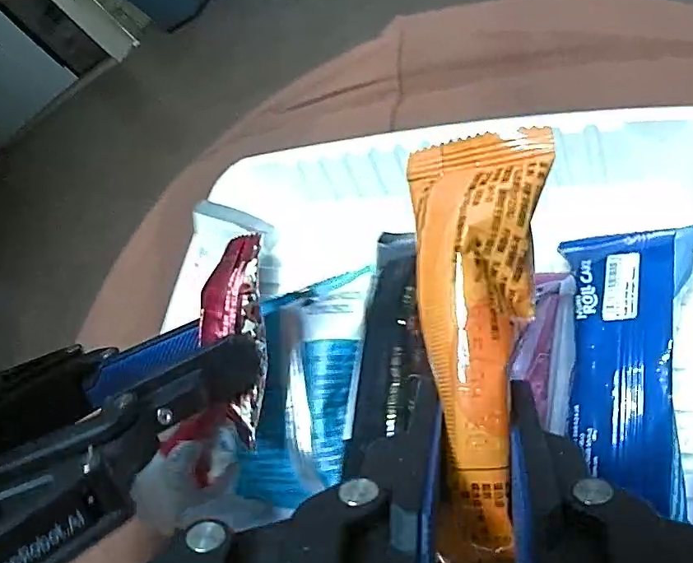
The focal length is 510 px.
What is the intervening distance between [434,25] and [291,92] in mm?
108

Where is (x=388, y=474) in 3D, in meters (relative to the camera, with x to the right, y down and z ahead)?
(0.006, 0.031, 0.077)

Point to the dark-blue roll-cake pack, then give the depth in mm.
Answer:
(625, 341), 123 mm

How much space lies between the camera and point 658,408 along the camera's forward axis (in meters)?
0.110

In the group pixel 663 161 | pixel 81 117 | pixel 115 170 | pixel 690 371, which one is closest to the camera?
pixel 690 371

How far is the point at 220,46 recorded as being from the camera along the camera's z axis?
1.634 meters

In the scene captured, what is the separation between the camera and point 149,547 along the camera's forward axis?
0.241 m

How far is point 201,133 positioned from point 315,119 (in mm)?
1229

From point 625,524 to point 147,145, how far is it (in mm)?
1805

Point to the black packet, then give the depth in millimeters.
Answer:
[392, 347], 160 millimeters

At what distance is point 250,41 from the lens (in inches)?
59.25

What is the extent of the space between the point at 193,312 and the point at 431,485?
0.191 meters

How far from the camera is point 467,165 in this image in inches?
3.97

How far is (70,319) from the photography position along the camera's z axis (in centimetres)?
151.6

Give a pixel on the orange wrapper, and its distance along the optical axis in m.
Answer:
[478,323], 0.090 m

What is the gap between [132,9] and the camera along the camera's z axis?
222.9 centimetres

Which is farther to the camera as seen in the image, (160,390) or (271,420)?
(271,420)

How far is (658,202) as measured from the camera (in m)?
0.157

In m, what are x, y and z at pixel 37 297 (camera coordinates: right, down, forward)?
(-1.292, 0.070, 1.801)

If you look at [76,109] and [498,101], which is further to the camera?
[76,109]
